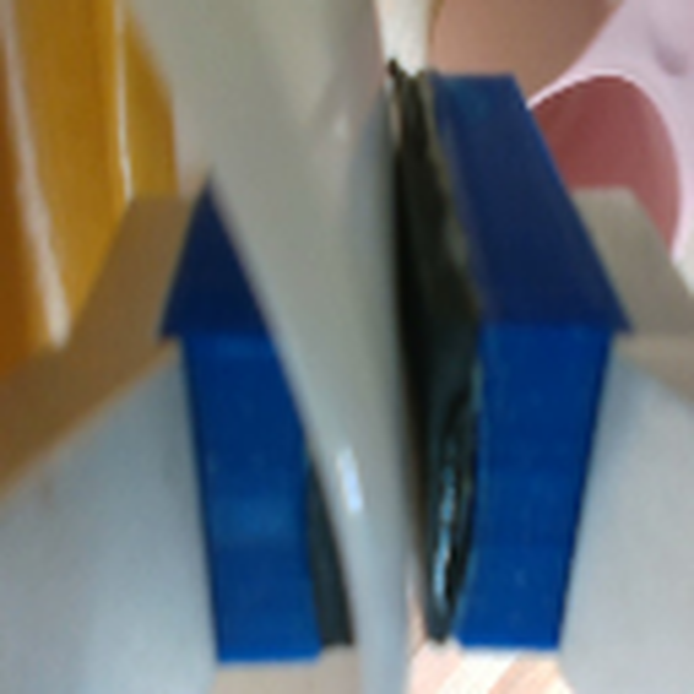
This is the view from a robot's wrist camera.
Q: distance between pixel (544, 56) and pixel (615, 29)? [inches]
0.8 in

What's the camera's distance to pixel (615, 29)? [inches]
8.0 in

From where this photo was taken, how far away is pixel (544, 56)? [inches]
8.5 in

